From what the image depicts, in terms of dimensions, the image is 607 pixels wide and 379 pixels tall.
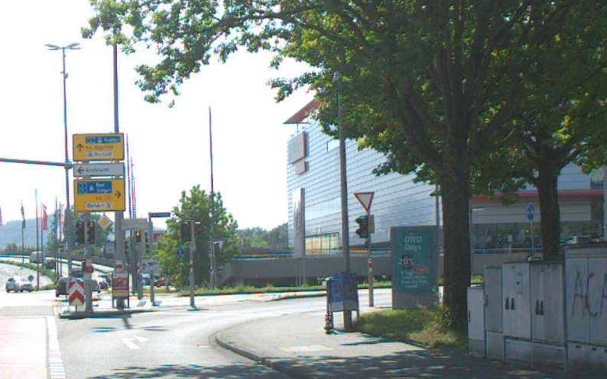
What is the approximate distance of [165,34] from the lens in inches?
1009

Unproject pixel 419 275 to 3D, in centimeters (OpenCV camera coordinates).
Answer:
(341, 243, 3672)

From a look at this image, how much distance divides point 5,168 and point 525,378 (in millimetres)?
32928

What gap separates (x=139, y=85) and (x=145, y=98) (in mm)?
1038

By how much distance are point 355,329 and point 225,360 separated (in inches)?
278

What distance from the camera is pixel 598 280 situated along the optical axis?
15.9 m

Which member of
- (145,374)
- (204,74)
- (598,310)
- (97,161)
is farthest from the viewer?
(97,161)

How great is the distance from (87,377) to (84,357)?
4.79m

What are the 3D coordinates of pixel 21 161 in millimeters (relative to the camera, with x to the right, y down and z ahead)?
(-10580, -1009, 46156)

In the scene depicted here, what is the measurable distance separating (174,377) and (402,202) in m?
25.6

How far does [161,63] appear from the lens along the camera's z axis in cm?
2532

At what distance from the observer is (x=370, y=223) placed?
43.8 m

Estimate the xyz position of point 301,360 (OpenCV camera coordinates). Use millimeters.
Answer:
(-25, 2754, 20963)

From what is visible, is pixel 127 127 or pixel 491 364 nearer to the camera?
pixel 491 364

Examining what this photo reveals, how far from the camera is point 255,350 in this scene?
77.7ft

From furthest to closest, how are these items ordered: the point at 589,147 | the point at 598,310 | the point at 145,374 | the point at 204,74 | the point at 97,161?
the point at 97,161
the point at 589,147
the point at 204,74
the point at 145,374
the point at 598,310

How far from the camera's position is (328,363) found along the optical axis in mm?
20244

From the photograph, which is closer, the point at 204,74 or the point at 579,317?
the point at 579,317

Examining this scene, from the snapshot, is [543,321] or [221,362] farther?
[221,362]

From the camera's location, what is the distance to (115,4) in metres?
25.9

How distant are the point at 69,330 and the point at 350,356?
13919 mm

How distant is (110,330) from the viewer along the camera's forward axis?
33.3 metres

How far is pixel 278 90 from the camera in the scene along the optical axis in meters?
25.7
